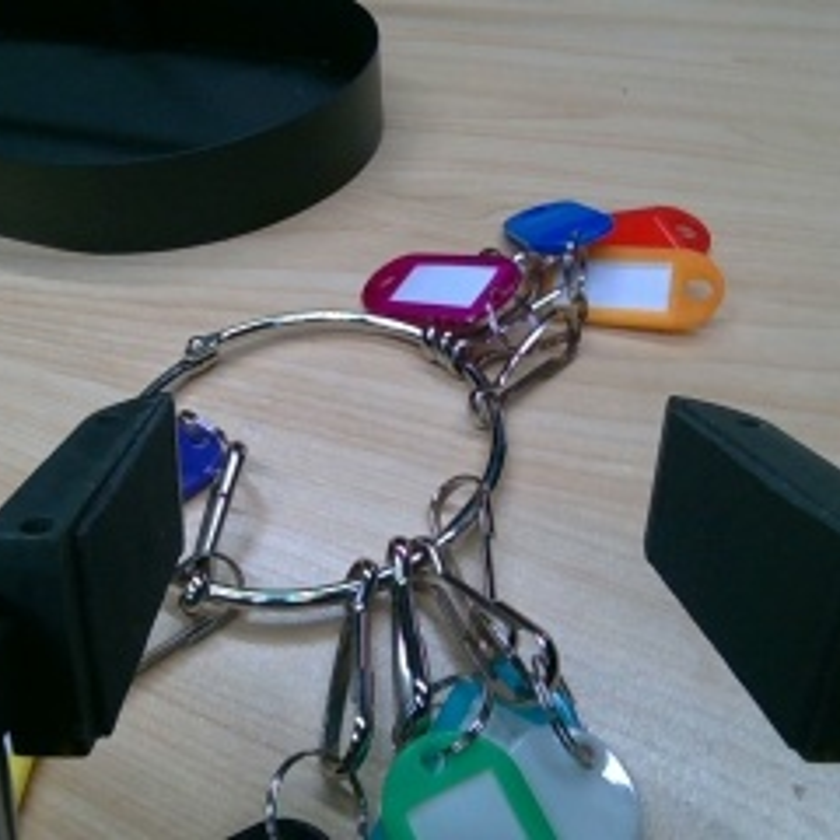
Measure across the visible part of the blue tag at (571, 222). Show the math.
Real size ≈ 2.3 cm
Edges: (516, 241), (602, 212)
Size in the image = √((602 - 516)² + (241 - 212)²) = 91 px
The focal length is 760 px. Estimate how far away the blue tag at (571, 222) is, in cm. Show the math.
Distance = focal length × real size / size in the image = 760 × 2.3 / 91 = 19.2 cm
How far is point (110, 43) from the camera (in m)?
0.36
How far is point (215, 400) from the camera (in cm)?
18.5
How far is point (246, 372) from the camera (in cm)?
19.2
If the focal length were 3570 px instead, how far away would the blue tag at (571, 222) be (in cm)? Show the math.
Distance = focal length × real size / size in the image = 3570 × 2.3 / 91 = 90.2 cm
